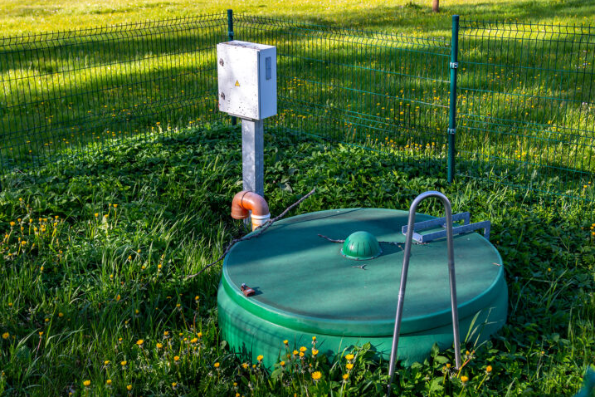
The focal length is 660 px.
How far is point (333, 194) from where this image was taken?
5.84 m

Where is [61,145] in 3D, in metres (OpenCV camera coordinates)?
(-2.70, -0.60, 7.56)

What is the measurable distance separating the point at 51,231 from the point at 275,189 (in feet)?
6.47

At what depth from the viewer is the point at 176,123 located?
8325 mm

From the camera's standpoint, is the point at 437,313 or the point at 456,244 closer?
the point at 437,313

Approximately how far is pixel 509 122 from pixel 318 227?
142 inches

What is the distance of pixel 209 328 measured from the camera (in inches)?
161

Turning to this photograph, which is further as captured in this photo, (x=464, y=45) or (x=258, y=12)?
(x=258, y=12)

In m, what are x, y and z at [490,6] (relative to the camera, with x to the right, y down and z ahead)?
(4.98, -4.96, 16.89)

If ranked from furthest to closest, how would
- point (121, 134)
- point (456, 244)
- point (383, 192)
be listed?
1. point (121, 134)
2. point (383, 192)
3. point (456, 244)

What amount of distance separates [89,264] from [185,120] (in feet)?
12.6

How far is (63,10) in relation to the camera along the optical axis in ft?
61.3

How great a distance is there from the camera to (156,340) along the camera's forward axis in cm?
399

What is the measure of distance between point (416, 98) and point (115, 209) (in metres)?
4.87

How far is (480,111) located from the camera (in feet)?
23.2

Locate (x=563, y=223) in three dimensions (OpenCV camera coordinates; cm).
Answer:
(214, 20, 525)

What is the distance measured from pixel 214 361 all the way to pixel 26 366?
1.05 meters

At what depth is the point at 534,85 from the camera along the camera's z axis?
861 cm

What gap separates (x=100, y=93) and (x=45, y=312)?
253 inches

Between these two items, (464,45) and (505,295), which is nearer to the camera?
(505,295)

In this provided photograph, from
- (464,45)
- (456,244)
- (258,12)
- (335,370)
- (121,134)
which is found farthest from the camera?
(258,12)

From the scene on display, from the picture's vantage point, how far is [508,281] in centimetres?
454

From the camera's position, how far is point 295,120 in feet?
26.1
